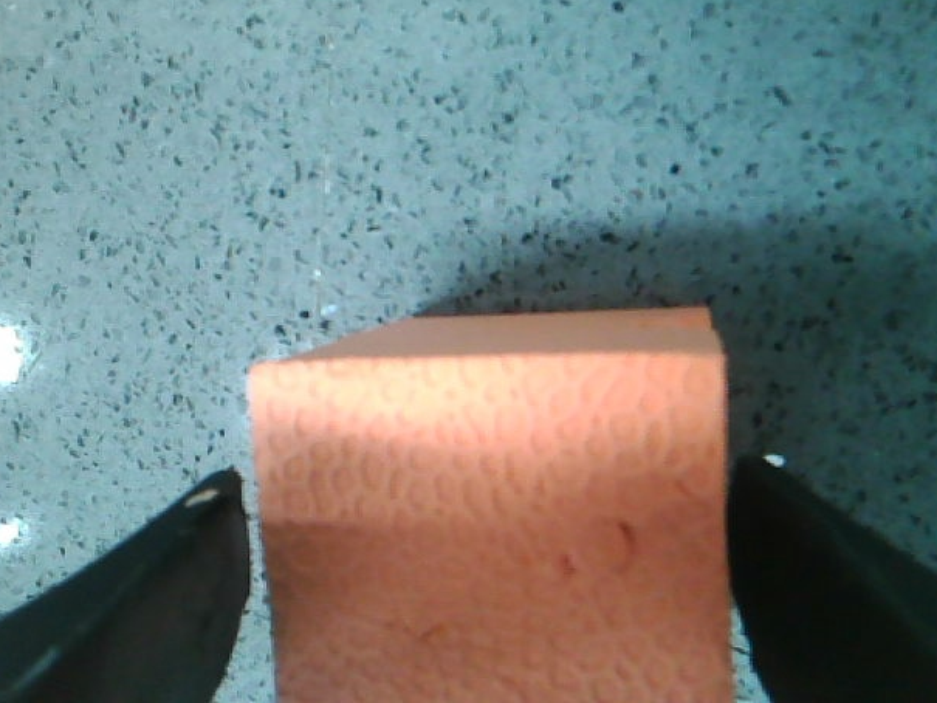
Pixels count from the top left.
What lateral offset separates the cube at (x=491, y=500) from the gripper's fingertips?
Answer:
left 0.2 cm
